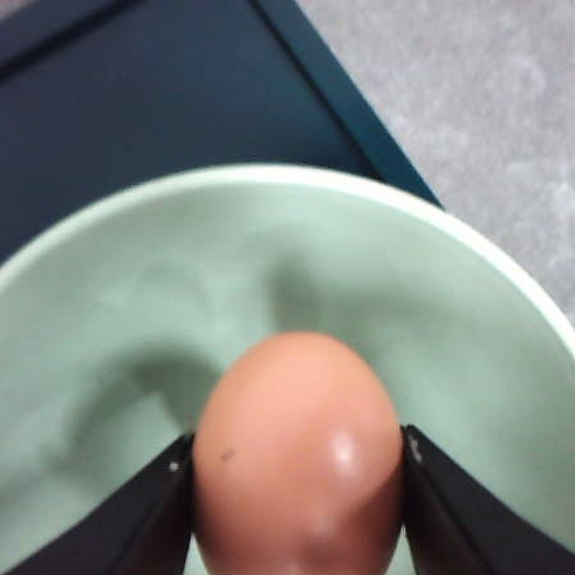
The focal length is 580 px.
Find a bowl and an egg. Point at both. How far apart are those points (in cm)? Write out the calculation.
Bowl: pixel (88, 353), depth ≈ 13.2 cm
Egg: pixel (296, 449), depth ≈ 10.1 cm
Difference in the image plane ≈ 4.9 cm
Depth difference = 13.2 − 10.1 = 3.1 cm
Total distance = √(difference in the image plane² + depth difference²) = √(4.9² + 3.1²) = 5.8 cm
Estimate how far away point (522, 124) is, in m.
0.18
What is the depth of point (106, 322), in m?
0.13
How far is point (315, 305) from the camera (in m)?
0.15
